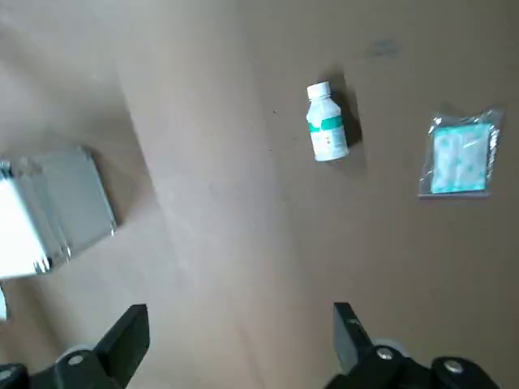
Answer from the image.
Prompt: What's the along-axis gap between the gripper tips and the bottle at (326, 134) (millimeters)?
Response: 266

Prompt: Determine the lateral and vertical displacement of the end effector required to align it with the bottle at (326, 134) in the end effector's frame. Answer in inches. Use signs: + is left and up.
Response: -3.7, 4.1

